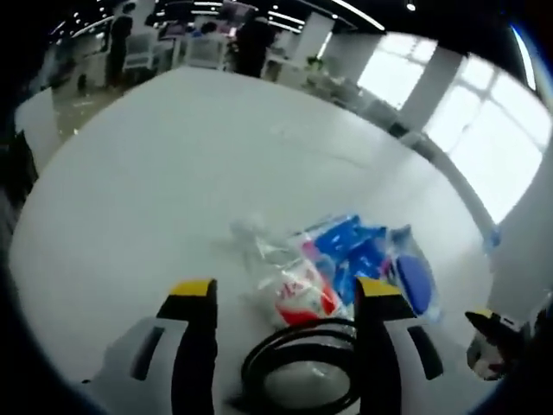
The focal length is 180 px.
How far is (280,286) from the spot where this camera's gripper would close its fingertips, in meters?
0.010

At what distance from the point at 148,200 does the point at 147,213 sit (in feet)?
0.062

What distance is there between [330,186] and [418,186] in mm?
509

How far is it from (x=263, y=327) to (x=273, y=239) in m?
0.099

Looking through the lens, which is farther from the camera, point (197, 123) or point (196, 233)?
point (197, 123)

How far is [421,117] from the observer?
6.487ft

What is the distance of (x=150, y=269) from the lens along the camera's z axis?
0.130m

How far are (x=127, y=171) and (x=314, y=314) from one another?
27.5 centimetres

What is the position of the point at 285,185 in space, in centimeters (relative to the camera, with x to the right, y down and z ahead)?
(0.3, -2.6, 27.7)

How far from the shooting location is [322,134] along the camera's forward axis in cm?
47.8

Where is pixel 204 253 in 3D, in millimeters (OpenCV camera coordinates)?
(-78, 50, 164)

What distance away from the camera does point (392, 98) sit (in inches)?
101.08

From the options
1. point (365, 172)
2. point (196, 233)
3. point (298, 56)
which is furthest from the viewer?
point (298, 56)

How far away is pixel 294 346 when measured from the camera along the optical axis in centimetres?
9.0

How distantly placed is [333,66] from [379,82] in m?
1.893

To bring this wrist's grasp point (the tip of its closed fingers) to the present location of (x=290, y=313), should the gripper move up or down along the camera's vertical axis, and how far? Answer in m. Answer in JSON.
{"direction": "down", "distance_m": 0.028}

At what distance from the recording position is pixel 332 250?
20.1 cm

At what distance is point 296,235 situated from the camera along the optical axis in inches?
8.61

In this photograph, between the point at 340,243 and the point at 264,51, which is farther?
the point at 264,51

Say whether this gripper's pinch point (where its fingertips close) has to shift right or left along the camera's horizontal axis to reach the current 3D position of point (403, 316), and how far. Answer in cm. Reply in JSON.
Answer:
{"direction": "right", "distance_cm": 5.4}

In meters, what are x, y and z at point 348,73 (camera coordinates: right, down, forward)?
(1.657, -3.290, 3.640)

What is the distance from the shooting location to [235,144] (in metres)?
0.301

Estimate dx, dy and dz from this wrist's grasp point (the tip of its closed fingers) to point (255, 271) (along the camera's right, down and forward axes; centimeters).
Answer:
(-2.6, 1.9, 4.9)

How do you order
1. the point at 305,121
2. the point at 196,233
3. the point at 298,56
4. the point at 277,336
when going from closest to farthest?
the point at 277,336 → the point at 196,233 → the point at 305,121 → the point at 298,56

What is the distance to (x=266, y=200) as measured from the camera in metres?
0.242

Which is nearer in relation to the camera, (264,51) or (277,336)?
(277,336)

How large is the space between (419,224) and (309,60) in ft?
11.213
